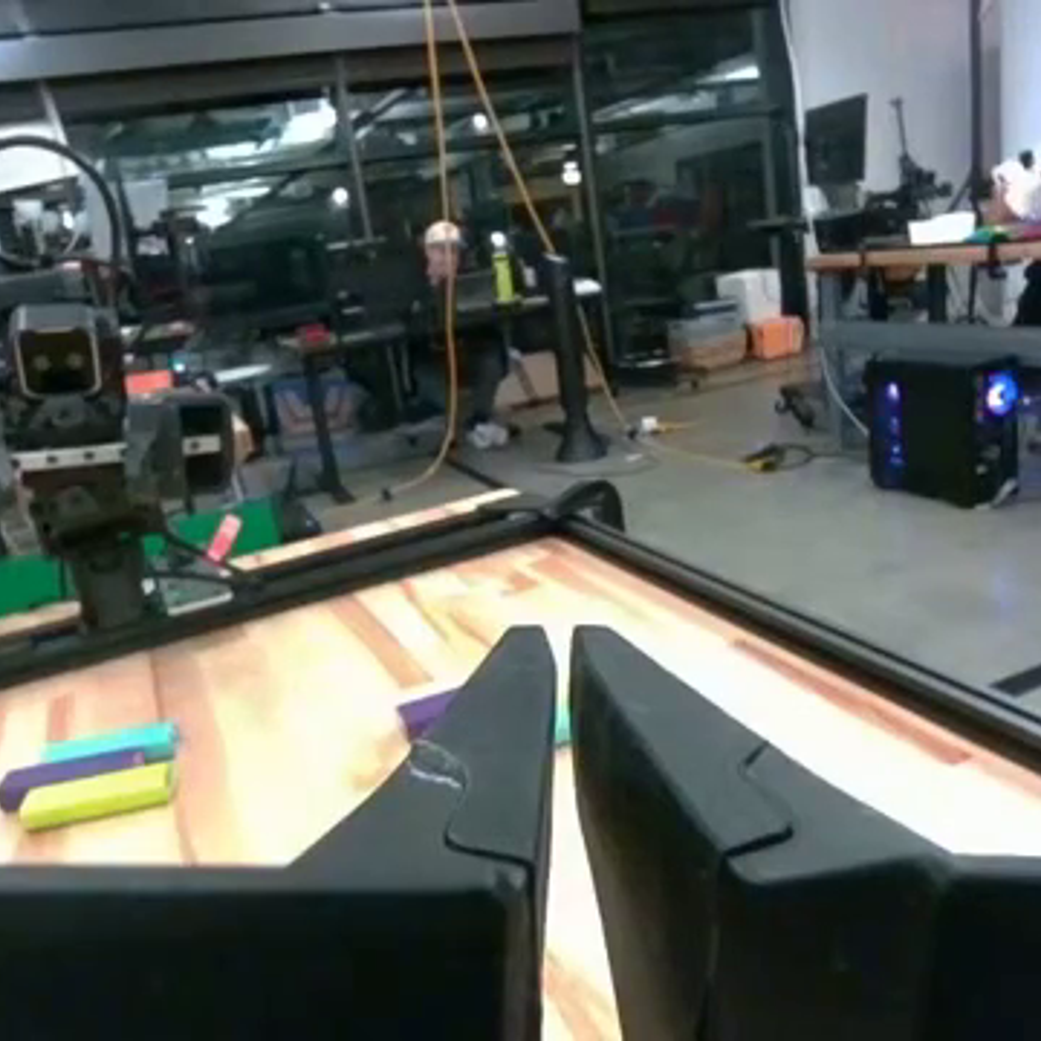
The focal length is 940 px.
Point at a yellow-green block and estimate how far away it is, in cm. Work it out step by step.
Location: (134, 790)
Edge pixels: (20, 813), (173, 781)
Apparent size = sqrt((173 - 20)**2 + (813 - 781)**2) = 156 px
Actual size ~ 7.9 cm
Distance = focal length * actual size / apparent size = 940 * 7.9 / 156 = 47.6 cm
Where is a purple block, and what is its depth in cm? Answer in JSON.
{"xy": [39, 776], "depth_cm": 51.9}
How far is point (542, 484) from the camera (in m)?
4.248
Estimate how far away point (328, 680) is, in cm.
62.0
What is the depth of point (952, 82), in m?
4.298
